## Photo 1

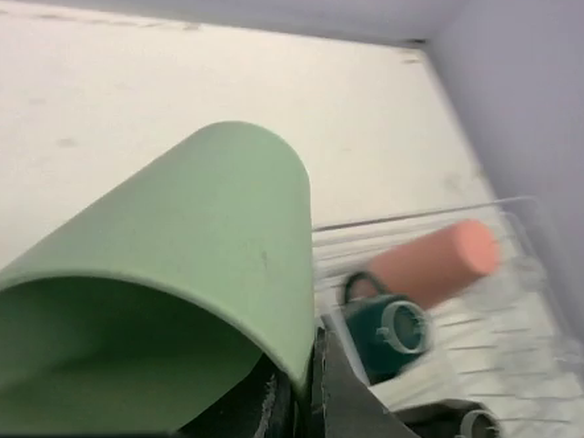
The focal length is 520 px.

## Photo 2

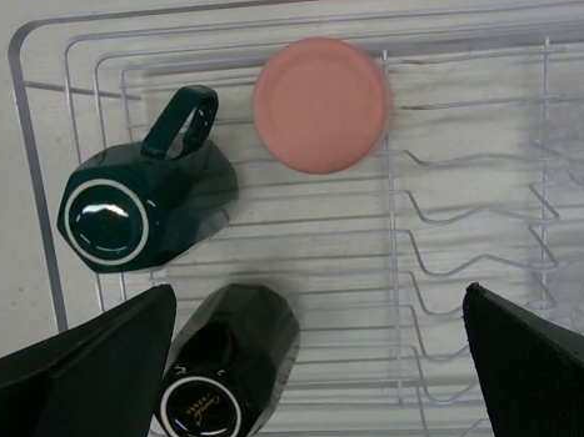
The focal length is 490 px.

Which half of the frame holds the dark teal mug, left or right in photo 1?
right
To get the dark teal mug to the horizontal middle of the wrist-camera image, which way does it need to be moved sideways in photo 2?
right
